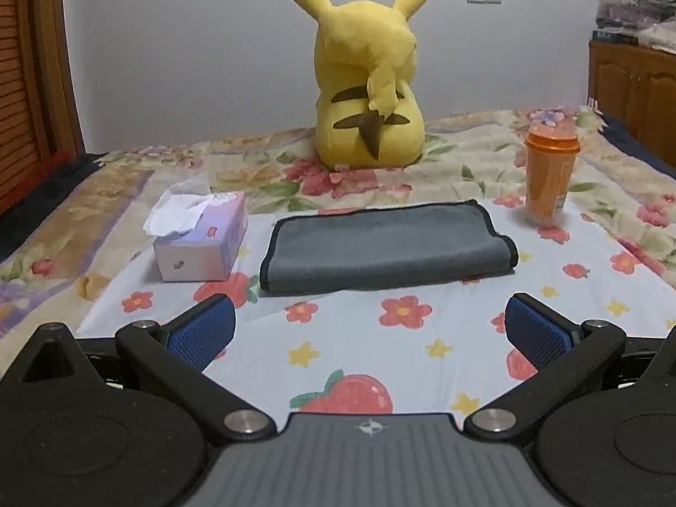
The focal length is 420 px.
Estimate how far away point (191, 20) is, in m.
1.600
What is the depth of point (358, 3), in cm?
82.6
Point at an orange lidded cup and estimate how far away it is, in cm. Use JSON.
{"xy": [550, 174], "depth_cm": 54.8}
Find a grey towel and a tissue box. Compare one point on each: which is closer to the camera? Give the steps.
Grey towel: at (386, 247), depth ≈ 52.0 cm
Tissue box: at (203, 236), depth ≈ 46.8 cm
Comparison: 46.8 < 52.0
Closer: tissue box
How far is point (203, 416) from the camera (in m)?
0.059
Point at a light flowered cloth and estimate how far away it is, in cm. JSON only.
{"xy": [369, 352], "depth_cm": 37.2}
